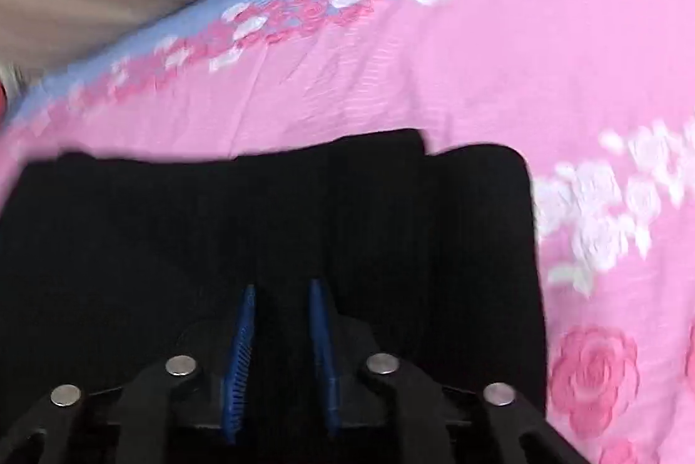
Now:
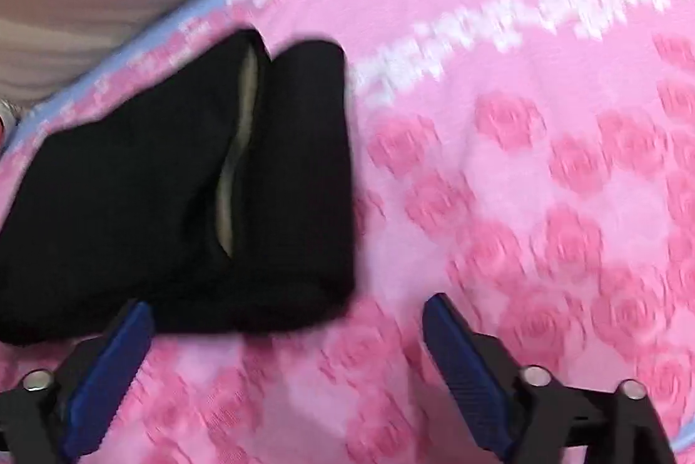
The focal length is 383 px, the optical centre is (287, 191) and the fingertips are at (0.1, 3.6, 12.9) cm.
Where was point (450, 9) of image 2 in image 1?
[647, 121]
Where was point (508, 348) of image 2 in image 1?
out of view
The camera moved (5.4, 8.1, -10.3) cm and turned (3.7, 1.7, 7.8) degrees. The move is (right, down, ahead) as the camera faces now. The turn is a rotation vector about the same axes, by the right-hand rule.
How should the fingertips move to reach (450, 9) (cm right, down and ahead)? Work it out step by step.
Same point in image 1: (647, 121)
Lens distortion: too large to triangulate
Depth ≈ 24.3 cm
Right of the camera ≈ 12.1 cm
Down from the camera ≈ -13.5 cm
From the fingertips = (right, down, depth) − fingertips = (12.1, -13.5, 24.3) − (0.1, 3.6, 12.9) = (12.0, -17.1, 11.4) cm
Would the fingertips close on that exact spot? no
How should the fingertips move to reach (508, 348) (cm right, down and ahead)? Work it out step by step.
Same point in image 1: out of view, so can't triangulate
Depth ≈ 11.0 cm
Right of the camera ≈ 7.7 cm
Down from the camera ≈ 5.5 cm
From the fingertips = (right, down, depth) − fingertips = (7.7, 5.5, 11.0) − (0.1, 3.6, 12.9) = (7.6, 1.9, -1.9) cm
Would the fingertips close on that exact spot? no
